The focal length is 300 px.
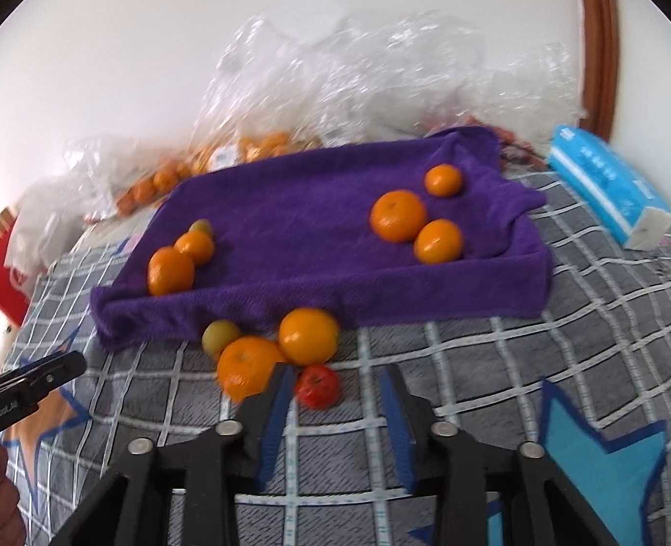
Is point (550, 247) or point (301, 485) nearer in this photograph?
point (301, 485)

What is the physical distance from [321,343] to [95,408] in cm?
18.7

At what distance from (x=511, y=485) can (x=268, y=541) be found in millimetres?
111

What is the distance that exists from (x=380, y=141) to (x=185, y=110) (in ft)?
1.131

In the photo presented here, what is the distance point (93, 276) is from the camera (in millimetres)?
285

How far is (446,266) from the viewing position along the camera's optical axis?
16.2 cm

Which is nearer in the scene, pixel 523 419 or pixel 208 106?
pixel 523 419

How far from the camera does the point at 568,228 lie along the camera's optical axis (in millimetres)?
213

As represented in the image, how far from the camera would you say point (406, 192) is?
0.219 metres

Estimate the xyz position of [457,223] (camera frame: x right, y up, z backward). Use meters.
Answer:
(0.103, 0.043, -0.236)

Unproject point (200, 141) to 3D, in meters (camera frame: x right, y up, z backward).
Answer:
(-0.202, 0.202, -0.388)

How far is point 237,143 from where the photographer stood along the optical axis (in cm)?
36.7

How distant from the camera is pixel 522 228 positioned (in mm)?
183

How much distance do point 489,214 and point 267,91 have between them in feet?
1.084

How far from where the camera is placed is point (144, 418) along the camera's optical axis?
0.150 meters

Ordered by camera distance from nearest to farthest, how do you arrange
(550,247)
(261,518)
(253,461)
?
1. (253,461)
2. (261,518)
3. (550,247)

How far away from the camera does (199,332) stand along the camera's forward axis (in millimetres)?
184

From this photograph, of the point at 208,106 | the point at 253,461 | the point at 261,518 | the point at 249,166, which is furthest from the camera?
the point at 208,106

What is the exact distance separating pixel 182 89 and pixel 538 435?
0.609 m

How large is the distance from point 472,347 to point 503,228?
98mm

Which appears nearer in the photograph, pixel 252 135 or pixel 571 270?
pixel 571 270

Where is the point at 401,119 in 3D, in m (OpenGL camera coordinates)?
(0.079, 0.188, -0.323)

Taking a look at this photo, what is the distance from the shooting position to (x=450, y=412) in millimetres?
134
